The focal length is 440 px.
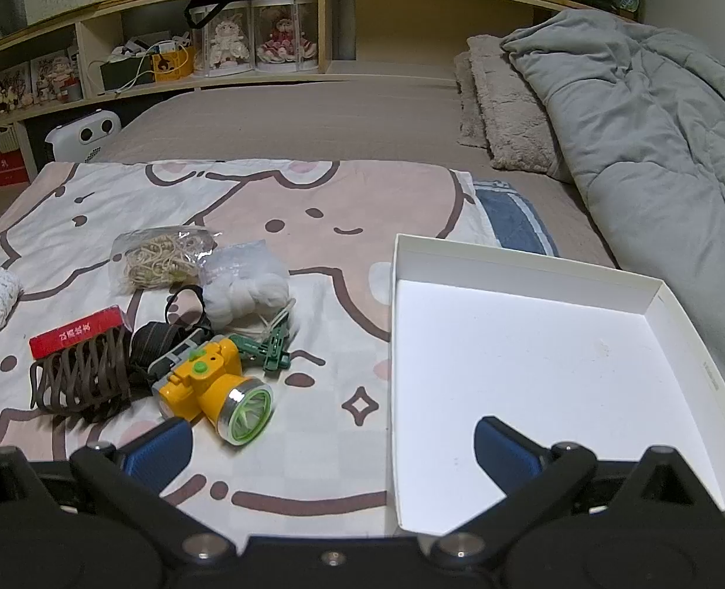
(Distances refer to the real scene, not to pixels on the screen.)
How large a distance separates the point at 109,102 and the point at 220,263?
1055 millimetres

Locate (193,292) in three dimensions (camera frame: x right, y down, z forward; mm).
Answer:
(-169, -3, 416)

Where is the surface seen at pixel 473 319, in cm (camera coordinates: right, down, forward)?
(10.5, 2.3, 40.1)

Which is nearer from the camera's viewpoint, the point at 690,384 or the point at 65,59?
the point at 690,384

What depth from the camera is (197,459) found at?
0.281 meters

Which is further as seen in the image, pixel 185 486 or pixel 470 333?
pixel 470 333

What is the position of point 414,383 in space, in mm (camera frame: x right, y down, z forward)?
(41, 70, 339)

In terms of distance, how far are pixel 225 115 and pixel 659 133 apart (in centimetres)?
82.8

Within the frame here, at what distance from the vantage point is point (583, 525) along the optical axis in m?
0.055

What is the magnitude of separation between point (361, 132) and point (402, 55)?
0.610 metres

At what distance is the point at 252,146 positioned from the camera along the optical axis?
28.38 inches

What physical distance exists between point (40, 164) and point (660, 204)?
1.673m

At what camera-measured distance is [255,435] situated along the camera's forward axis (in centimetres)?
30.2

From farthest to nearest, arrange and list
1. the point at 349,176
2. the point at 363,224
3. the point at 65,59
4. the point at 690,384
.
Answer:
1. the point at 65,59
2. the point at 349,176
3. the point at 363,224
4. the point at 690,384

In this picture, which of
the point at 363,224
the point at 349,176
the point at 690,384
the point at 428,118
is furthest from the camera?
the point at 428,118

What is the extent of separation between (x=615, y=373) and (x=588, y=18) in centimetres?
71.8

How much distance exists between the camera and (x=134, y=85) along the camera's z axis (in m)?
1.052

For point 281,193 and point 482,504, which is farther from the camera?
point 281,193

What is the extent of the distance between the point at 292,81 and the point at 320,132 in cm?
37.5

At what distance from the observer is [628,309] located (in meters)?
0.434

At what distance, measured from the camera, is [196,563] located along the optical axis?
48mm

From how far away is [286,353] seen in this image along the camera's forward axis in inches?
13.93

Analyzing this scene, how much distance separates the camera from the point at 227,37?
40.61 inches
